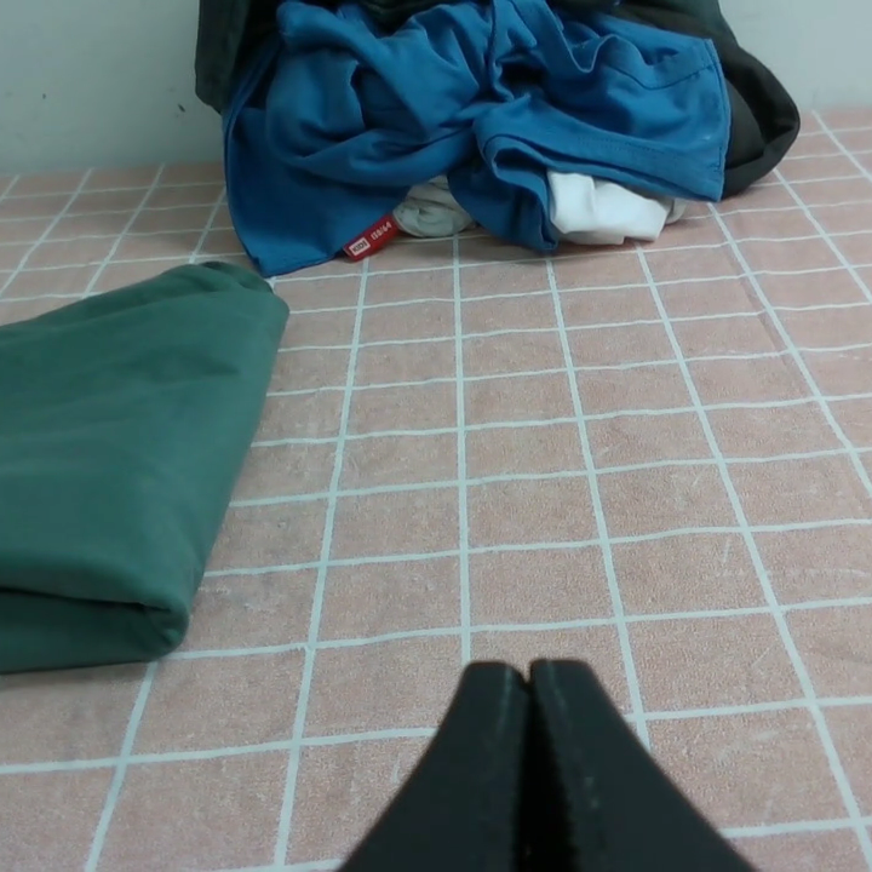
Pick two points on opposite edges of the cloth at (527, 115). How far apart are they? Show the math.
True size ≈ 26.7 cm
Endpoints: (226, 143), (726, 98)
Size in the image = √((726 − 226)² + (143 − 98)²) = 502 px
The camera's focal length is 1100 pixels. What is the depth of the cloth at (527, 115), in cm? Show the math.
Distance = focal length × true size / size in the image = 1100 × 26.7 / 502 = 58.5 cm
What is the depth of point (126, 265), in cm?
61.5
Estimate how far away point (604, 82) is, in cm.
56.6
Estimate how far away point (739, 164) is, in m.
0.612
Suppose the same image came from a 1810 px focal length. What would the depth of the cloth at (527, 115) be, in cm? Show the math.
Distance = focal length × true size / size in the image = 1810 × 26.7 / 502 = 96.3 cm
